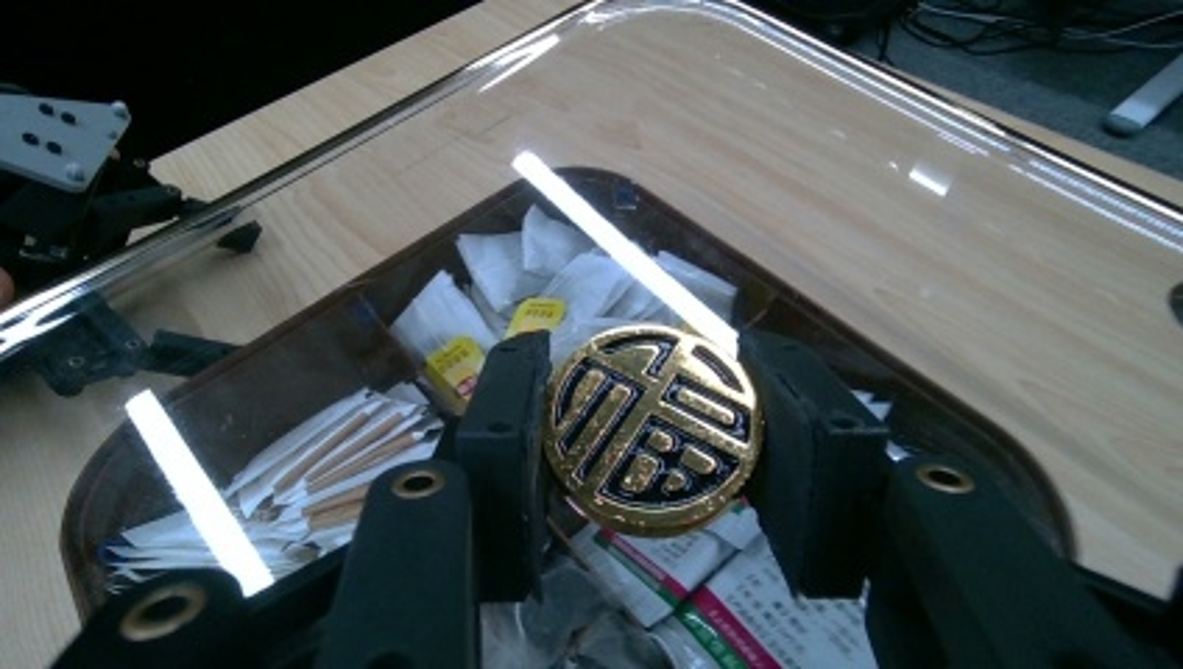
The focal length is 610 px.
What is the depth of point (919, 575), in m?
0.06
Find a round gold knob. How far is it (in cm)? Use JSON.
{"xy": [654, 427], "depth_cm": 9.0}
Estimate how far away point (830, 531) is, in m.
0.08
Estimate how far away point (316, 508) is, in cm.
21.9
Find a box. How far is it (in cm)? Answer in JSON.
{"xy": [96, 489], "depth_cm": 21.3}
